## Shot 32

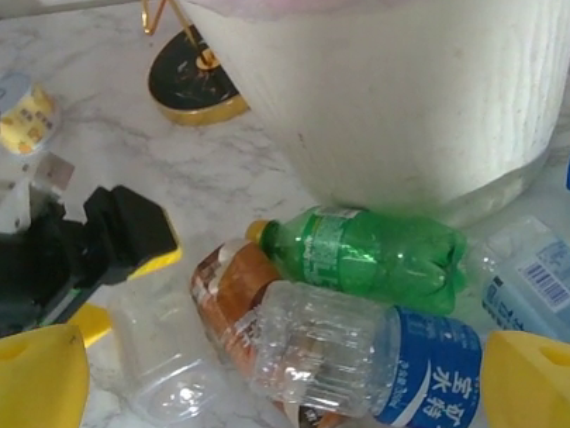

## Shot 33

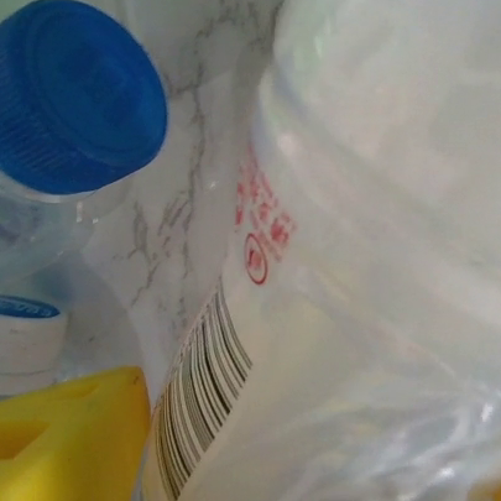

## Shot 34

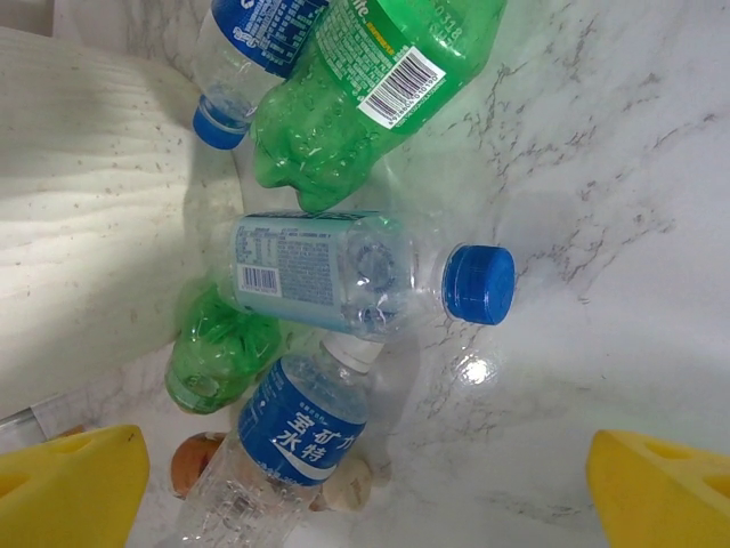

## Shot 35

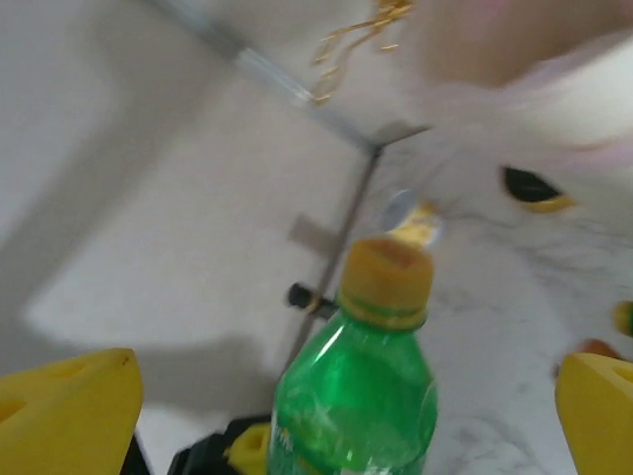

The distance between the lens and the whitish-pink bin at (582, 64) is 18.0cm.
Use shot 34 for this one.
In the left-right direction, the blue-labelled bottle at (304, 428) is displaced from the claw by 3.3cm left.
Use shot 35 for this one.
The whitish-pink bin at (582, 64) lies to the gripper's right.
